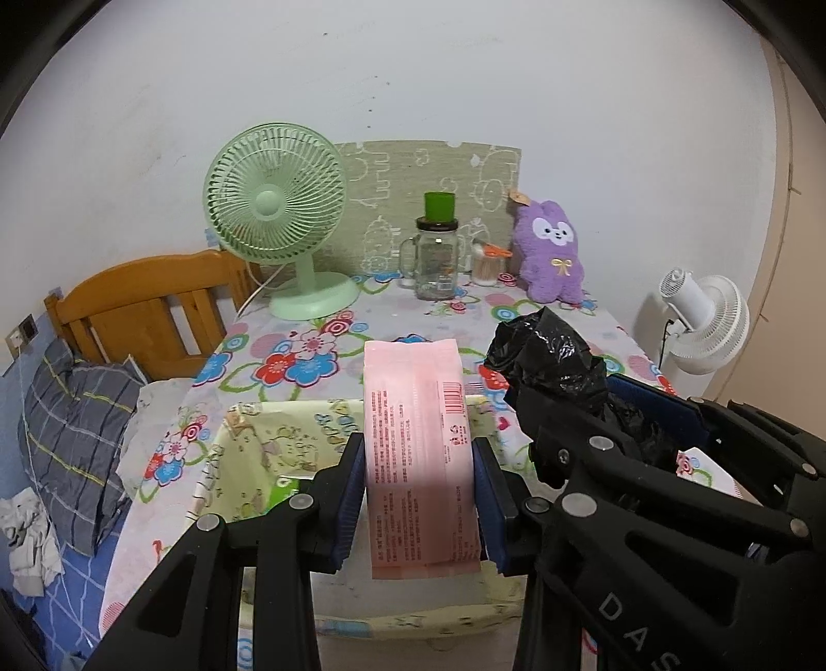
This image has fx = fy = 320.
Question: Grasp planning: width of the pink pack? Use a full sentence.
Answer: To fit around the pink pack, the fingers should spread 37 millimeters.

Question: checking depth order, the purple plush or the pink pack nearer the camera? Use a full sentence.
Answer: Of the pink pack and the purple plush, the one nearer the lens is the pink pack.

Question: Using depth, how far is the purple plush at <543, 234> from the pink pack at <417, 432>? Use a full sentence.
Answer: The distance of the purple plush at <543, 234> from the pink pack at <417, 432> is about 558 millimeters.

